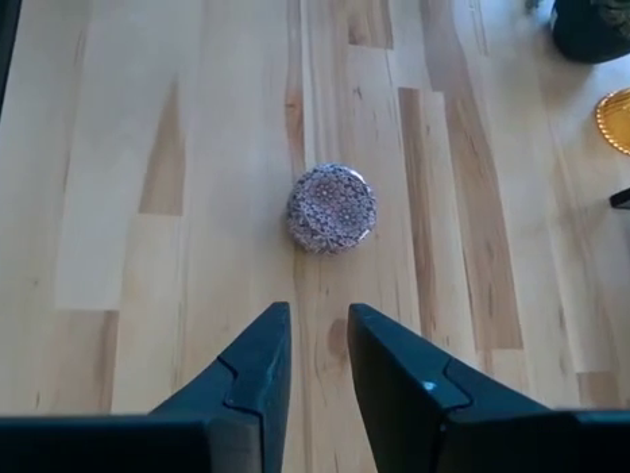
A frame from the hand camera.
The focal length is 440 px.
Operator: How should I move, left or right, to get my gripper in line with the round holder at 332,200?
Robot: It's right for the round holder at 332,200.
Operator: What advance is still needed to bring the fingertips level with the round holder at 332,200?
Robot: Something like 20.2 cm.
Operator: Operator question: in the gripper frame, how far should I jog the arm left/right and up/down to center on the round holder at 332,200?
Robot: Shift 2.2 cm to the right and 2.4 cm down.
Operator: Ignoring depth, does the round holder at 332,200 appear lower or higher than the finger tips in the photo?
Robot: The round holder at 332,200 is higher in the photo.
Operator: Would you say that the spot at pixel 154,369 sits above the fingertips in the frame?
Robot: No.
